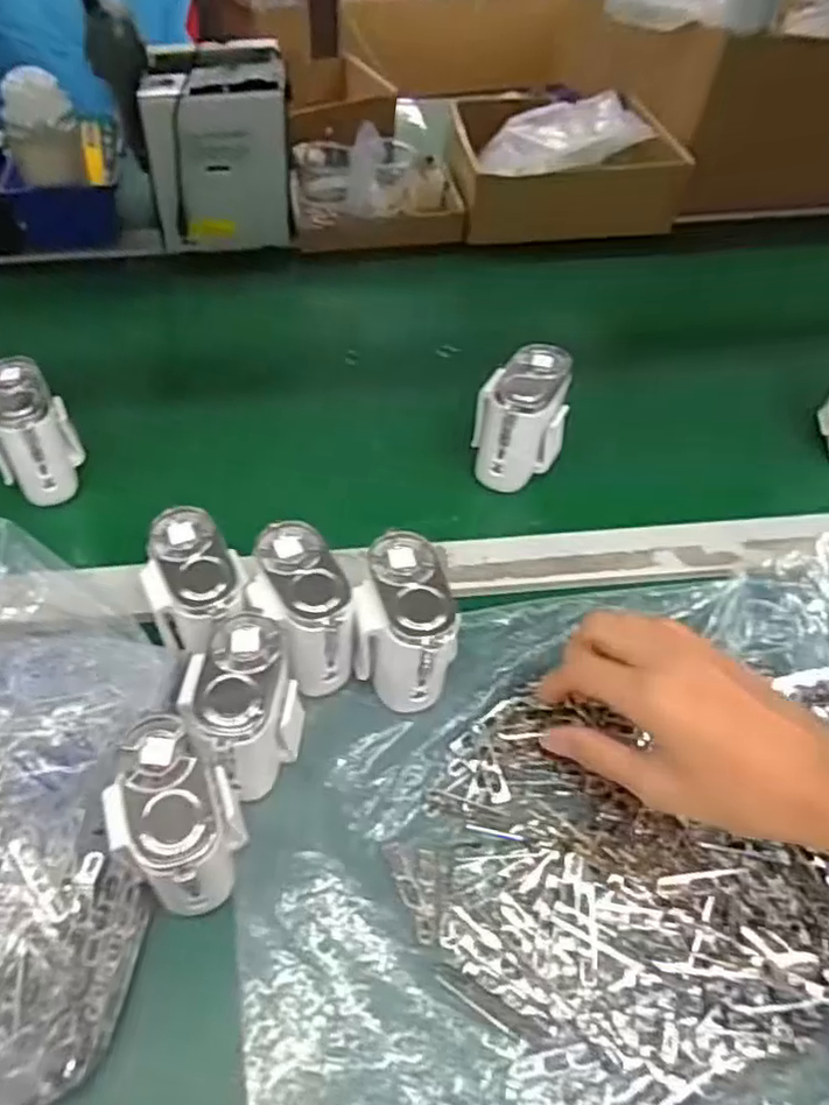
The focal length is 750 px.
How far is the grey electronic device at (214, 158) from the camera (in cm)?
69.4
